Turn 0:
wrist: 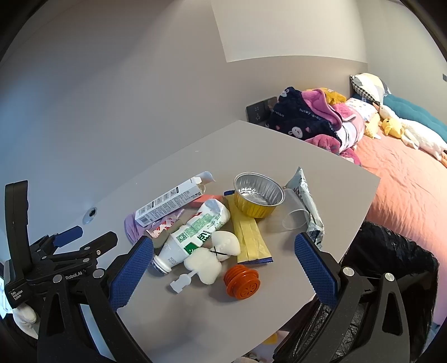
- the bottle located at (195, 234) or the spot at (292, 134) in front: The bottle located at (195, 234)
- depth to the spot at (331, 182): 29.2 cm
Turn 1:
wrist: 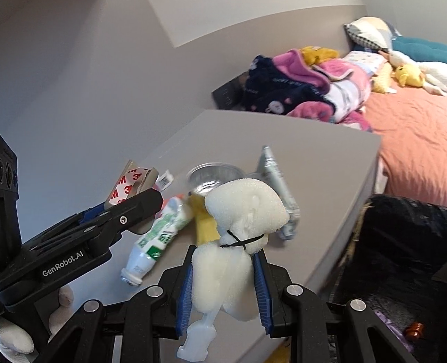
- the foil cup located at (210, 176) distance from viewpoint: 32.1 cm
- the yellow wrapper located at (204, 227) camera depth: 26.6 cm
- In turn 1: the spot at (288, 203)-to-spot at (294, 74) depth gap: 29.3 cm
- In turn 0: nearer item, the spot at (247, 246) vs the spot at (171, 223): The spot at (247, 246)
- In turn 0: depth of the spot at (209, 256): 21.0 cm
